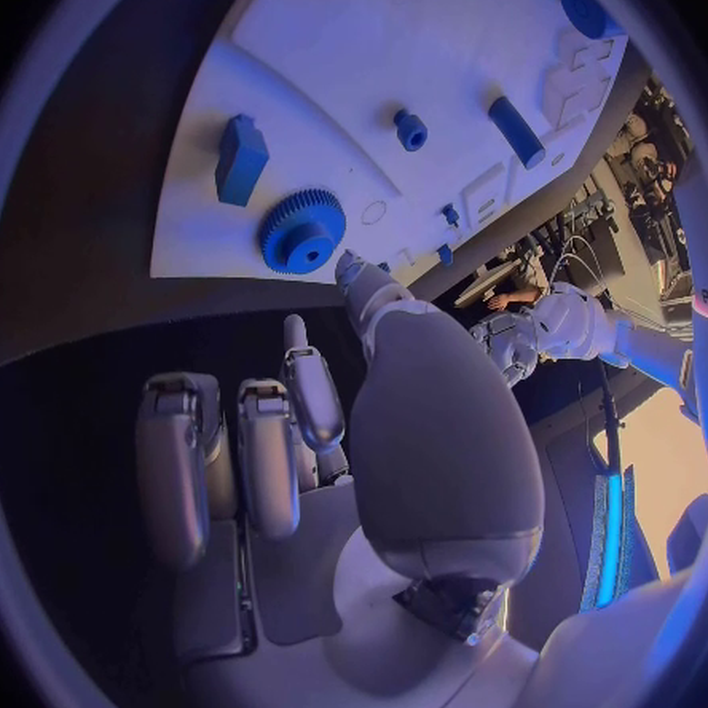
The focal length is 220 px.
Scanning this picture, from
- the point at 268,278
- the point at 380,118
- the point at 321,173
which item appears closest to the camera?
the point at 380,118

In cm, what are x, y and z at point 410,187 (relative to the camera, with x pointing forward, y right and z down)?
(13.5, 4.1, -9.7)

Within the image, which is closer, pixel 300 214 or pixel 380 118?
pixel 380 118

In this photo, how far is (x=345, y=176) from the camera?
11.6 centimetres

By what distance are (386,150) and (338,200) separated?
46mm

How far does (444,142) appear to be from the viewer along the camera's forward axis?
10.5 cm

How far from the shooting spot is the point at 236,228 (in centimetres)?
11.2

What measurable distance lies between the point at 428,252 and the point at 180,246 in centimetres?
30.2

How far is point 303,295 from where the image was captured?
0.26m

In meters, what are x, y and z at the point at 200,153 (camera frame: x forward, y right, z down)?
(0.063, -0.066, -0.070)

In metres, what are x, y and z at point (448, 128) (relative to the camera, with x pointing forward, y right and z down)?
(0.094, 0.056, -0.108)

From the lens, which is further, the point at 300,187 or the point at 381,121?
the point at 300,187

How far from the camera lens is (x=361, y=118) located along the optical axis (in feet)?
0.24

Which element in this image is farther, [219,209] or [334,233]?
[334,233]

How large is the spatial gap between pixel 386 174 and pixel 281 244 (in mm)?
75

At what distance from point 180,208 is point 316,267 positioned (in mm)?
94

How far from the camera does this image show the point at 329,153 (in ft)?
0.32

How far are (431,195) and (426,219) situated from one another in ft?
0.13

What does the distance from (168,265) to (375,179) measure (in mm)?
142

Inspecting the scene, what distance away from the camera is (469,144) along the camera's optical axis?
0.376ft

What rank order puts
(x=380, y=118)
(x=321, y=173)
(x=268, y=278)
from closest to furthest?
(x=380, y=118) < (x=321, y=173) < (x=268, y=278)

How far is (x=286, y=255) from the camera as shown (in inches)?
5.13

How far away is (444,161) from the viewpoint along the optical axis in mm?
123
